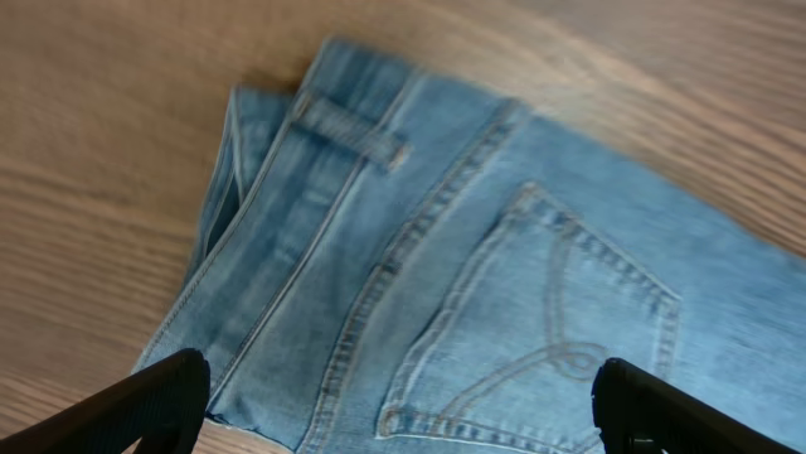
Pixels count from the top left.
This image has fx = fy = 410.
1. Is the back pocket at (556,304) closer to the image's right edge than to its left edge?
Yes.
2. Where would you grab the back pocket at (556,304), its left or right side, to pull it out toward the nearest side edge of the image?
Right.
